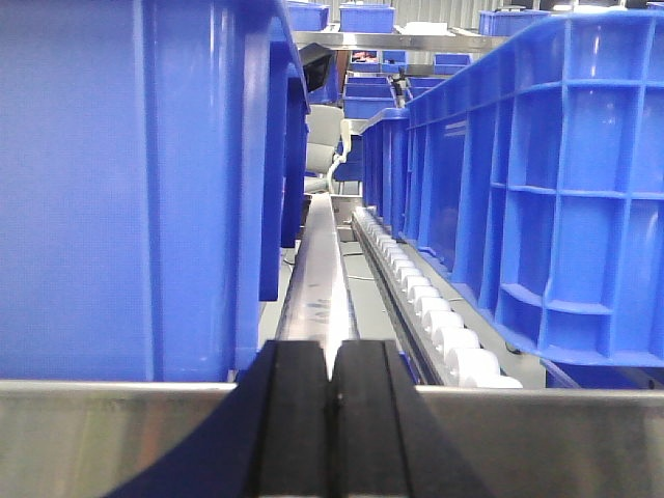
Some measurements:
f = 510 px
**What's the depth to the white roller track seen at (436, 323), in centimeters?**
Approx. 38.4 centimeters

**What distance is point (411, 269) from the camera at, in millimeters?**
Approx. 537 millimeters

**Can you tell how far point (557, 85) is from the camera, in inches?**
Approx. 9.3 inches

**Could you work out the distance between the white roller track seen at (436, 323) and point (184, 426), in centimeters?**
Approx. 23.2 centimeters

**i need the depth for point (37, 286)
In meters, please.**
Approx. 0.201 meters

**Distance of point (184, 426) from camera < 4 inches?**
Nope

